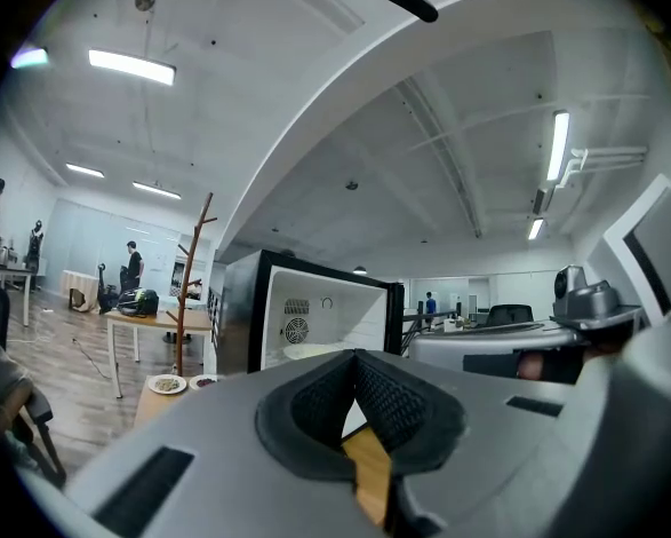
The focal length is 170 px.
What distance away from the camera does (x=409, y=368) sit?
0.252 feet

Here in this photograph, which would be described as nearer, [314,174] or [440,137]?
[440,137]

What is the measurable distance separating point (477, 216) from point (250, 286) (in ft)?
16.29

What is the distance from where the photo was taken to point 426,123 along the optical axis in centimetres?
156.6

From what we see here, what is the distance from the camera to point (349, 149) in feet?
7.47

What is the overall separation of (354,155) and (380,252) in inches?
140.23

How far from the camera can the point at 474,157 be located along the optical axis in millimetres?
1898

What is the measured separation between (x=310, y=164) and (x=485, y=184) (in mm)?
3231

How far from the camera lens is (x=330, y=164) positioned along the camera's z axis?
2596mm

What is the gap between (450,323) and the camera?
6.792 ft

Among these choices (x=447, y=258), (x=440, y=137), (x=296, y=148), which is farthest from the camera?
(x=447, y=258)

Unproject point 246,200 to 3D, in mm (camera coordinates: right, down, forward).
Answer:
(-1021, -768, 1790)

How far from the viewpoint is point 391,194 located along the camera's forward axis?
124.98 inches

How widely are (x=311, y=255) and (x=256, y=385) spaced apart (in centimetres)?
601.5

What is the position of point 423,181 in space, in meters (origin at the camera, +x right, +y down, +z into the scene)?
(1.581, -1.605, 2.700)

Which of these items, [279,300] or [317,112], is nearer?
[279,300]

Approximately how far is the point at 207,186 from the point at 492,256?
775.9 cm

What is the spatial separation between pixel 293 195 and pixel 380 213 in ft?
6.53

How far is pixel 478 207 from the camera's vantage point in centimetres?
306.3

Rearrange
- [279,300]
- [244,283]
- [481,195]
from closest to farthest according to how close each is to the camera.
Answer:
[244,283]
[279,300]
[481,195]

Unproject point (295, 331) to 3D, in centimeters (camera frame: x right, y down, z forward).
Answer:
(-12.3, 19.0, 50.5)

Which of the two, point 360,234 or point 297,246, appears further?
point 297,246

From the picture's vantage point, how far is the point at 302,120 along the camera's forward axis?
32.24 inches
